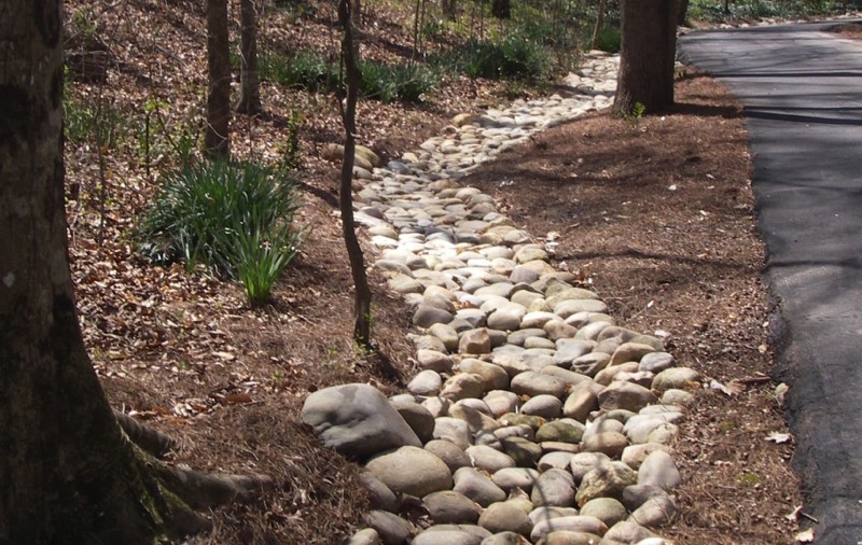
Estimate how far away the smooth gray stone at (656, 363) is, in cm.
609.8
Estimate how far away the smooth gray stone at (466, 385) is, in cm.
596.9
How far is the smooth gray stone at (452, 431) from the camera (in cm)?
543.8
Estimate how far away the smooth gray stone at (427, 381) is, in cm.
593.8
